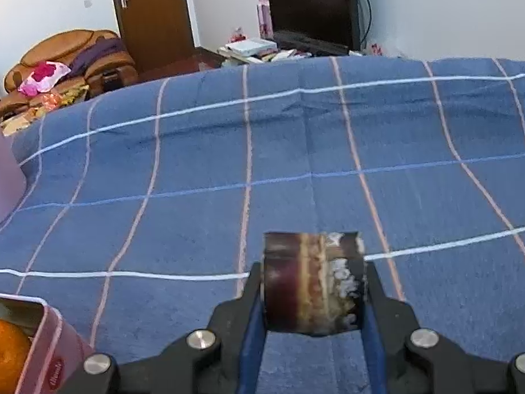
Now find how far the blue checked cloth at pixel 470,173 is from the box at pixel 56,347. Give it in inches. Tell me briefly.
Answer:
Approximately 11.7 inches.
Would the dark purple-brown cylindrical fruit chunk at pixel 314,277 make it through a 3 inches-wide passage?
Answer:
yes
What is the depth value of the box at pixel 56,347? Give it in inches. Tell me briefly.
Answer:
Looks like 4.6 inches.
